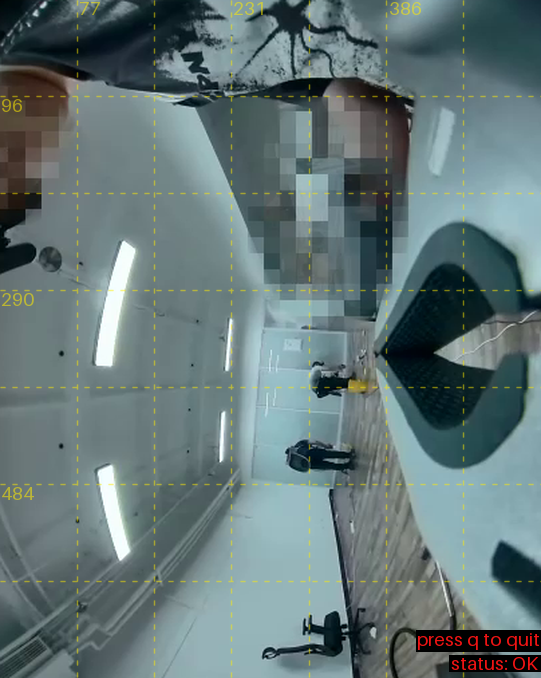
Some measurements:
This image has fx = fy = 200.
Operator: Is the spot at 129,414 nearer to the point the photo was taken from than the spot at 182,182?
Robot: nope
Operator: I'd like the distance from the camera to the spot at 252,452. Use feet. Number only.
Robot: 16.1
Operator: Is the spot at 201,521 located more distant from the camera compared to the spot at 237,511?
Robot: nope
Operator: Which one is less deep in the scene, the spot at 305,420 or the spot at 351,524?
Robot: spot at 351,524
